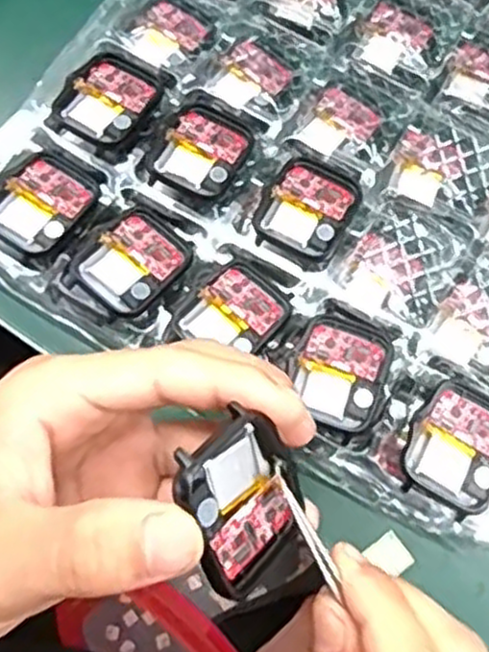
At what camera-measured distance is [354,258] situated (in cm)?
31.8

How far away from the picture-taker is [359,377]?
29.7 cm

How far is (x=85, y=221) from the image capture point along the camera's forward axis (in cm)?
32.2

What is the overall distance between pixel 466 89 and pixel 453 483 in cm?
17.8

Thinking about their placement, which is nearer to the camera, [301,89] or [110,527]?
[110,527]

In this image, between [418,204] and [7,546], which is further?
[418,204]

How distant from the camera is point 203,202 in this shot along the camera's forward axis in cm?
32.0

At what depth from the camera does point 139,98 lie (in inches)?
13.05

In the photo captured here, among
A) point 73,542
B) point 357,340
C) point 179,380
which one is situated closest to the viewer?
point 73,542

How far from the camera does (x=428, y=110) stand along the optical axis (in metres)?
0.33

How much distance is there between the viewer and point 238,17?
0.35m

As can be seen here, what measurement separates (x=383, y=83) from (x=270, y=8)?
68mm

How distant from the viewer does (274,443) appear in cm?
22.8

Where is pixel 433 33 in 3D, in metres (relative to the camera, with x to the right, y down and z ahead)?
(0.091, -0.142, 0.337)

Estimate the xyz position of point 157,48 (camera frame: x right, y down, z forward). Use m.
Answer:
(-0.042, -0.133, 0.347)

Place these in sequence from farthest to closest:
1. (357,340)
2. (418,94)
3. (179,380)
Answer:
(418,94)
(357,340)
(179,380)

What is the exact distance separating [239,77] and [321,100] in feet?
0.14

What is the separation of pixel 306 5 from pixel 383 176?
9.9cm

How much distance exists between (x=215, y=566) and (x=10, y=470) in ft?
0.22

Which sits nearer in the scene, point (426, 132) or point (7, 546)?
point (7, 546)

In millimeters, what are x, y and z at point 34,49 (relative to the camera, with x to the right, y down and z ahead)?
(-109, -144, 382)

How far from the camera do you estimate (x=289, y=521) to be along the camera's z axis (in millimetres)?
233

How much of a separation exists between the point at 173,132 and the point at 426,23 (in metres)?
0.14
